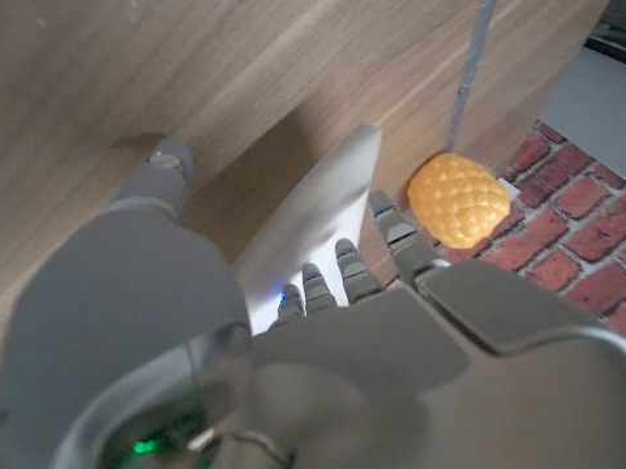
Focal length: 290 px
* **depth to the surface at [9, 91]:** 3.5 inches
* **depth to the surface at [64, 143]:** 4.3 inches
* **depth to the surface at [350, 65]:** 7.2 inches
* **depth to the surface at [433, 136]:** 12.7 inches
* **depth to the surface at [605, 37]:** 57.3 inches
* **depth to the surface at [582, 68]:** 54.3 inches
